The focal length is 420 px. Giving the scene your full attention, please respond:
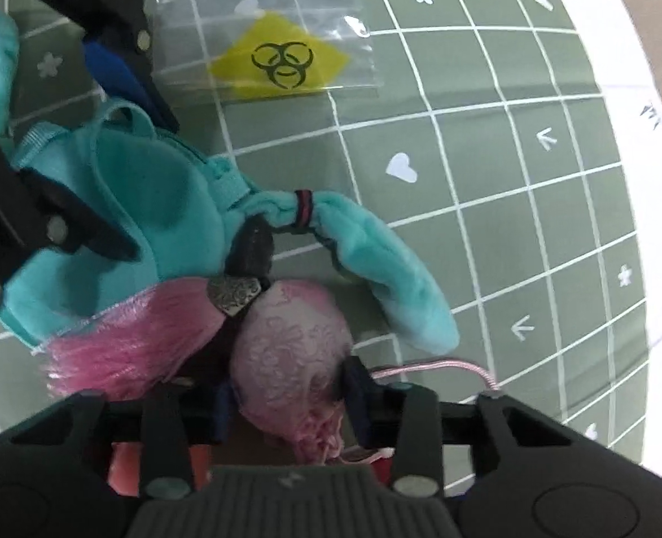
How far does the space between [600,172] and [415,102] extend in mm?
134

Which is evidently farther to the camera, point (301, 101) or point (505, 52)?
point (505, 52)

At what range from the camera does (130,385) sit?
0.124 m

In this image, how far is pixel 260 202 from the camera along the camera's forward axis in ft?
0.506

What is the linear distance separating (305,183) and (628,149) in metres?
0.228

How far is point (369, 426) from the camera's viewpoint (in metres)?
0.098

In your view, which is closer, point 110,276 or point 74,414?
point 74,414

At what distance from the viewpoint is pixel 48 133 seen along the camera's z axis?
0.118 m

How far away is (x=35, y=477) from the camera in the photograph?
0.157 feet

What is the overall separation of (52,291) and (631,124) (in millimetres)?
347

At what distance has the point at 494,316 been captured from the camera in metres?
0.201

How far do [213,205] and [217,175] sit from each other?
0.011 meters

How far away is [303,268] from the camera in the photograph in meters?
0.177

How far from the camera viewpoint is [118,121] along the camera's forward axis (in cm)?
12.7

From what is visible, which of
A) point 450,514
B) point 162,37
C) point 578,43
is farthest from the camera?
point 578,43

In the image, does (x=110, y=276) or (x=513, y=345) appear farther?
(x=513, y=345)

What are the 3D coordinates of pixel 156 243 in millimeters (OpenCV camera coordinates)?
(-60, -9, 137)

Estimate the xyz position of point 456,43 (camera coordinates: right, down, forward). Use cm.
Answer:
(6.8, -11.8, 19.4)

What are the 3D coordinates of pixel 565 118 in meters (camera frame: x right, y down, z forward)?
(0.142, -0.088, 0.213)

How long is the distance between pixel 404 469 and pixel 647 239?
0.276 m

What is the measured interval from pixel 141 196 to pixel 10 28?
4.68 inches

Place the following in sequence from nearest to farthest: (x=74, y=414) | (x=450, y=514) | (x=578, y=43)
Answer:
(x=450, y=514)
(x=74, y=414)
(x=578, y=43)

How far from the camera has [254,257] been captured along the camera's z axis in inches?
5.76
